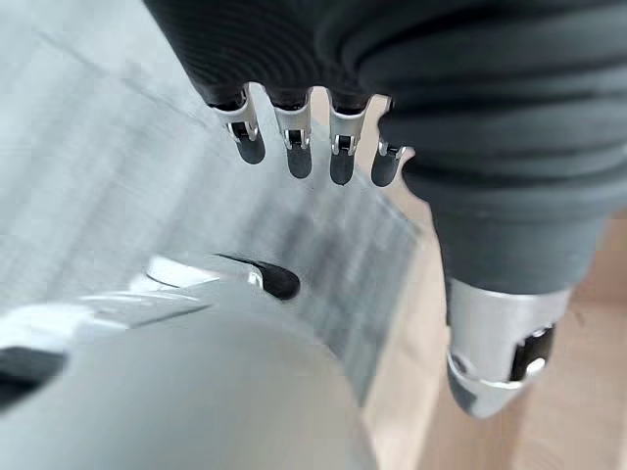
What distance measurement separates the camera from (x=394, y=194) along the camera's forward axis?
27.41 inches

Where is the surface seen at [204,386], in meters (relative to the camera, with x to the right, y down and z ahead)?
(-0.053, 0.061, 0.141)

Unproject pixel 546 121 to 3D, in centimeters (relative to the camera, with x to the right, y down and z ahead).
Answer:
(3.6, -2.1, 4.9)

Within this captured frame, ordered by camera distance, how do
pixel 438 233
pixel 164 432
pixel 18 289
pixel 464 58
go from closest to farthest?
pixel 464 58 → pixel 438 233 → pixel 164 432 → pixel 18 289

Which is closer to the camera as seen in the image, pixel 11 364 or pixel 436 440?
pixel 11 364

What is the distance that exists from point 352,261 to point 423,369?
0.277m

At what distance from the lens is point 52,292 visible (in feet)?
1.737

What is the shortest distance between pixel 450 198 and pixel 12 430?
15.5 centimetres

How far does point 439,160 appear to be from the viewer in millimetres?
67

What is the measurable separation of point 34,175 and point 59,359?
1.923 ft

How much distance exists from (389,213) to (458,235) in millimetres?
679

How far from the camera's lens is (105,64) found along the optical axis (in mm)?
577

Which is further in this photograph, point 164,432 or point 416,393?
point 416,393

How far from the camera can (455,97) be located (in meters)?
0.056

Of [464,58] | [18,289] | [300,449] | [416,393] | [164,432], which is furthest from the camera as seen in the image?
[416,393]

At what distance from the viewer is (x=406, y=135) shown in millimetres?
68

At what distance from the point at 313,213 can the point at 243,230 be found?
0.507 ft

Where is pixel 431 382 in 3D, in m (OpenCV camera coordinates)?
(0.240, 0.279, 0.663)

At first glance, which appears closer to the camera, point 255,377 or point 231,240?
point 255,377

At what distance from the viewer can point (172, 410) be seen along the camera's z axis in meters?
0.123

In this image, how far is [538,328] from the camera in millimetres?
74

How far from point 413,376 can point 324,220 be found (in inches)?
15.21

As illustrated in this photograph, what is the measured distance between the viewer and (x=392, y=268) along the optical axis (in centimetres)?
72.4
